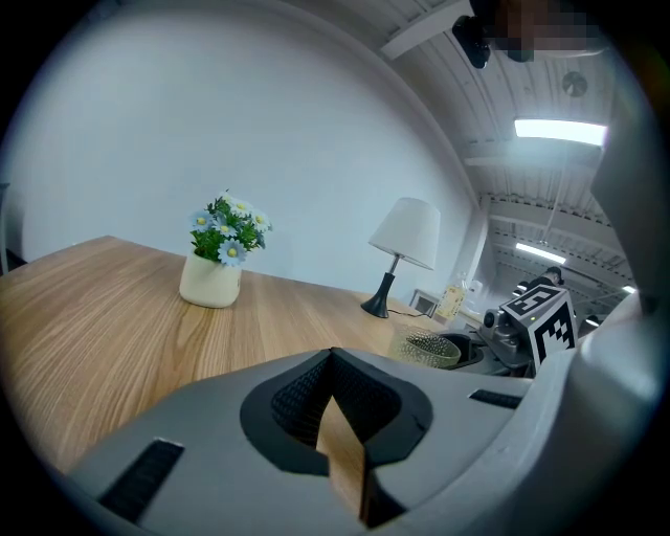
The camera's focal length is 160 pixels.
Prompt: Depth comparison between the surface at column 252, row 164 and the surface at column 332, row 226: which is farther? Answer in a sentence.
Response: The surface at column 332, row 226 is deeper.

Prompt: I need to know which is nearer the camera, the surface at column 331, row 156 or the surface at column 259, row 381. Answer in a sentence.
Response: The surface at column 259, row 381 is closer.

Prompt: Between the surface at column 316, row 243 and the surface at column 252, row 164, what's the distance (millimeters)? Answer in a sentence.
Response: It's about 545mm.

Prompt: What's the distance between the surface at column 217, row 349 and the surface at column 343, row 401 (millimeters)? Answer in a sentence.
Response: That's roughly 143mm.

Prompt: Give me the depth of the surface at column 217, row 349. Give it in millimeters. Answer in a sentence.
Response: It's 133mm away.

